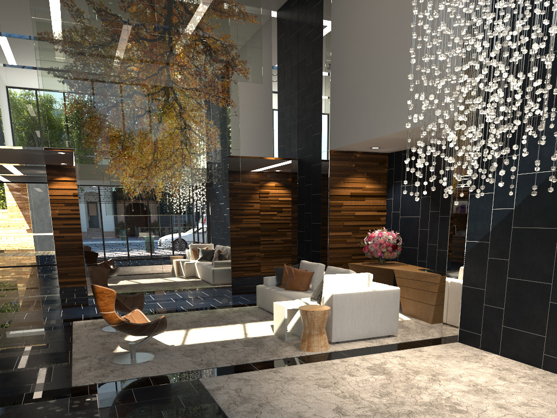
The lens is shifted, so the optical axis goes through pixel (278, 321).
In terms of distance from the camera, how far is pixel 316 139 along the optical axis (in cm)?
903

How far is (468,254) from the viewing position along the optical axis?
5.80 metres

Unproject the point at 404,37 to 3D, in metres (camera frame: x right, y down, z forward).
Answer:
(1.75, -3.93, 6.48)

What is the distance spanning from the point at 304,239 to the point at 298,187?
1.13 metres

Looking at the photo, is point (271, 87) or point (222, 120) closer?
point (222, 120)

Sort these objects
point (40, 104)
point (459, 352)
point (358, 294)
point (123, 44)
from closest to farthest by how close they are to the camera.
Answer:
1. point (459, 352)
2. point (358, 294)
3. point (123, 44)
4. point (40, 104)

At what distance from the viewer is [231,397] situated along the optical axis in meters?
4.28

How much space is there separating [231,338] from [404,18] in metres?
4.99

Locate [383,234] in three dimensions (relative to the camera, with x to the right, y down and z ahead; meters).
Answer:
(1.86, -1.54, 8.33)

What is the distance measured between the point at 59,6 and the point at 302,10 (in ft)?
14.7

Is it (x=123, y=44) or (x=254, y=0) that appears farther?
(x=254, y=0)

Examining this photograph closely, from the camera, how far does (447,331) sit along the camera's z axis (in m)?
6.25

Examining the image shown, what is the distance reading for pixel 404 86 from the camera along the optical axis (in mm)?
6583

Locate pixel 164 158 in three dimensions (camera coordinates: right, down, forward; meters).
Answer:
(-1.93, -2.78, 7.96)

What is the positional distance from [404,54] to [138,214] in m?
4.77

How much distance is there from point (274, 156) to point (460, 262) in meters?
5.15

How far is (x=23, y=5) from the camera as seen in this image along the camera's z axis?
7.53 meters

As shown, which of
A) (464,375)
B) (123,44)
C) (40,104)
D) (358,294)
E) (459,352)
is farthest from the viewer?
(40,104)

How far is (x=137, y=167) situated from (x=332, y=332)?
4470mm

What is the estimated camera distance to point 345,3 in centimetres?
773

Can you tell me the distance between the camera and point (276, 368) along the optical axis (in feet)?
16.7

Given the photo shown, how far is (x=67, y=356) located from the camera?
5618mm

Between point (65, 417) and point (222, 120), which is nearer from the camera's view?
point (65, 417)
